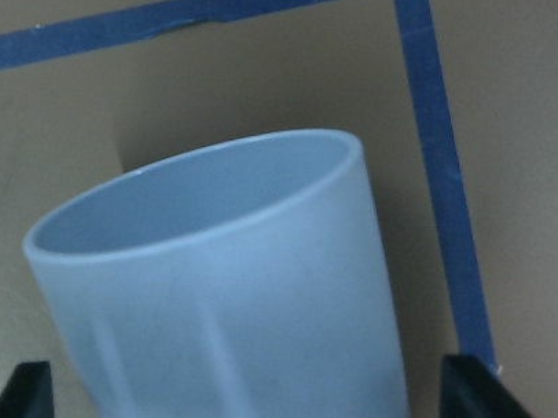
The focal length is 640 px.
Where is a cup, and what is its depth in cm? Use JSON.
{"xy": [215, 286], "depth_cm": 11.6}
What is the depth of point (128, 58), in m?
0.18
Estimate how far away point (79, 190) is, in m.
0.19
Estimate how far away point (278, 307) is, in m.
0.12
